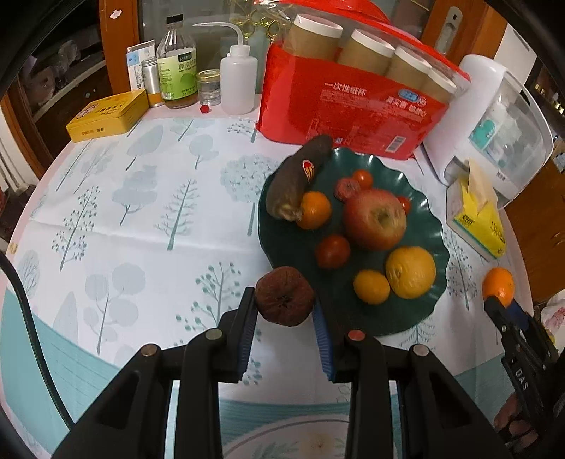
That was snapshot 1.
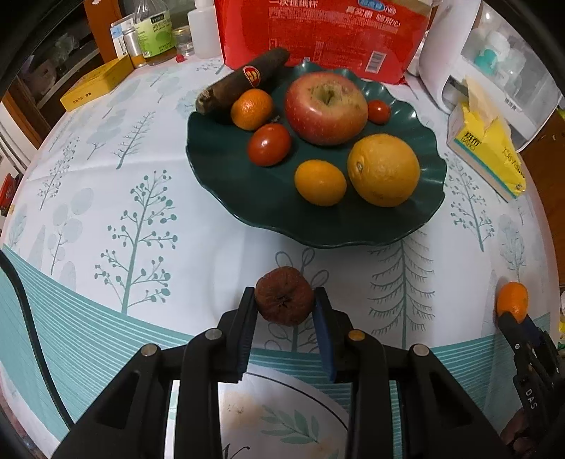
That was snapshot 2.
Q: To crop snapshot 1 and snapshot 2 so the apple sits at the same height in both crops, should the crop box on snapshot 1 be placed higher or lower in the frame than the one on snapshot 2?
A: Lower.
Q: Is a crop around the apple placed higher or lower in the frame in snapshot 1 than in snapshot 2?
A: Lower.
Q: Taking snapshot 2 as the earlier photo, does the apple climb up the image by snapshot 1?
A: No.
